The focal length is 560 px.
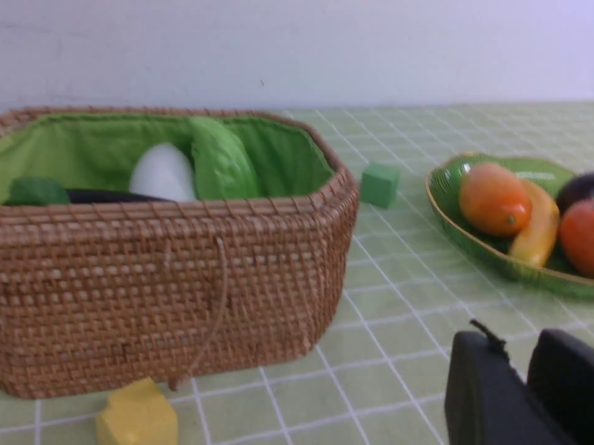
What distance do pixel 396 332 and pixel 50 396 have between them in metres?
0.263

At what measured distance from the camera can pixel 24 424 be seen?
331 millimetres

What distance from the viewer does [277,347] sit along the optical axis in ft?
1.262

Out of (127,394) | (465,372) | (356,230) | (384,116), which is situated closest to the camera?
(465,372)

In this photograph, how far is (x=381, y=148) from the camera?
2.474 ft

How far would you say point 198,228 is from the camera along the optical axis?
32.4cm

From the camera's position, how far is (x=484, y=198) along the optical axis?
0.552 metres

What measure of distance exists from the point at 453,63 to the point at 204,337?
703 millimetres

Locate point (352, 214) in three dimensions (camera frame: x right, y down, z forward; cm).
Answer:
(3.8, -0.6, 38.3)

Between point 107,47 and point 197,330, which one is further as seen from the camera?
point 107,47

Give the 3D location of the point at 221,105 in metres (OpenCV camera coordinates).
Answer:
(-0.106, -0.165, 0.791)

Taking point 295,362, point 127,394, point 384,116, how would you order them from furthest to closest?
point 384,116 > point 295,362 > point 127,394

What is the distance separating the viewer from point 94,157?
1.456ft

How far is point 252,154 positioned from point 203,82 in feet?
1.087

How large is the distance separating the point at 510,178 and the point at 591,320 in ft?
0.504

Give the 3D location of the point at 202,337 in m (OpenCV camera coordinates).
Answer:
(-0.060, 0.073, 0.354)

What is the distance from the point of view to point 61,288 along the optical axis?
314 mm

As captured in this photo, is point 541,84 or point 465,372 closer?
point 465,372

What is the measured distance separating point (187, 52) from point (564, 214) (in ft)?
1.613

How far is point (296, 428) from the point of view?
1.192 feet

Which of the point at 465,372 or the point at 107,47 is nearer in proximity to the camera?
the point at 465,372

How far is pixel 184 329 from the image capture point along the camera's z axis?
0.347 metres

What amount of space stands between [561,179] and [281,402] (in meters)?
0.447
